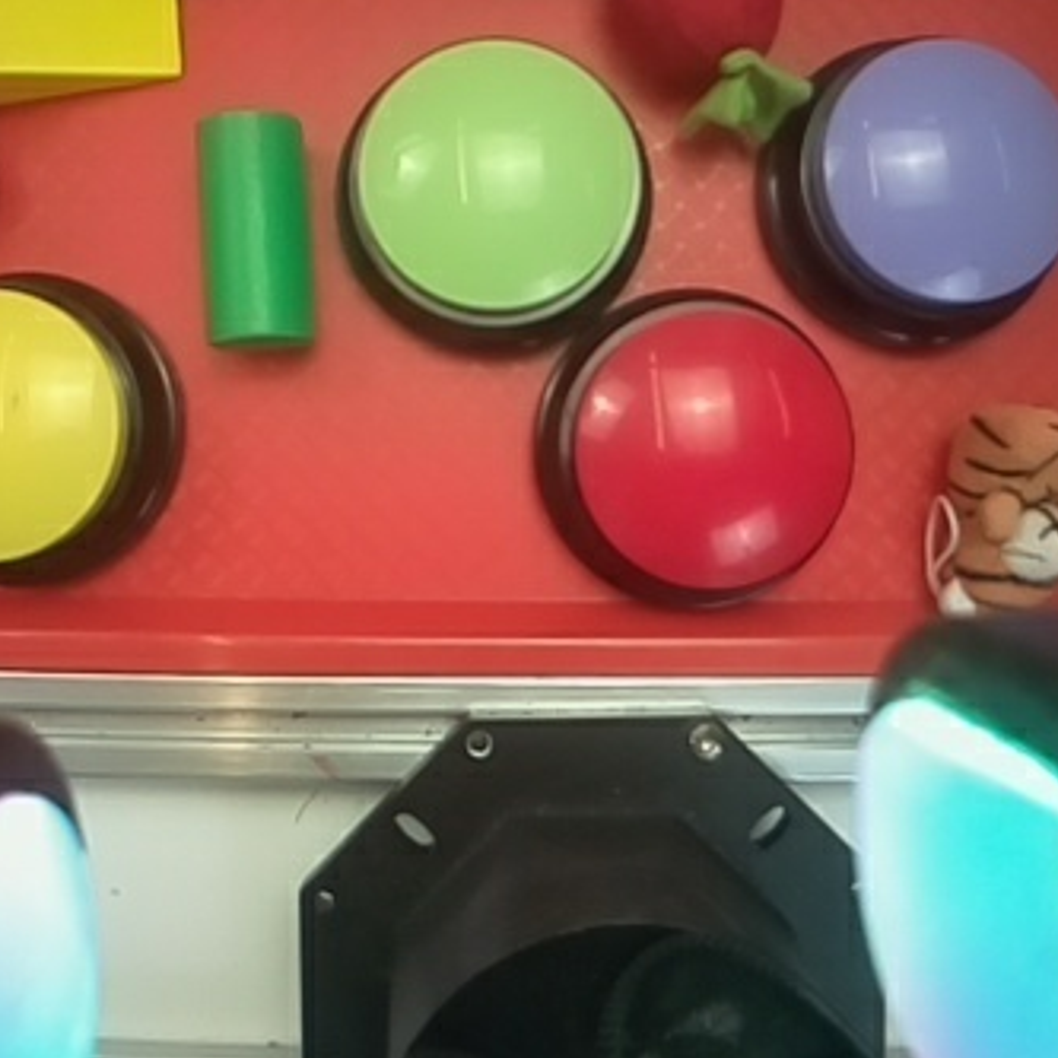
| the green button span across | 77 mm |
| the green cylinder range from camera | 283 mm |
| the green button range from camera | 275 mm |
